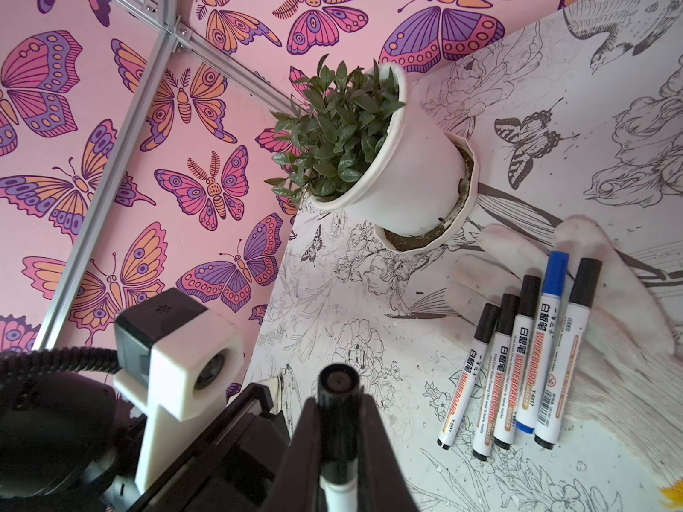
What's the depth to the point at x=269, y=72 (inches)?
25.9 in
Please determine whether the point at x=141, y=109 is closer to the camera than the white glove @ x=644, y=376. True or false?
False
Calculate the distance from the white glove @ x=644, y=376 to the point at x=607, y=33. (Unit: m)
0.294 m
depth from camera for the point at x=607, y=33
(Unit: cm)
28.0 cm
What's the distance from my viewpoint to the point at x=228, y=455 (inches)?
5.8 in
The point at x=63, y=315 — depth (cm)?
54.8 cm
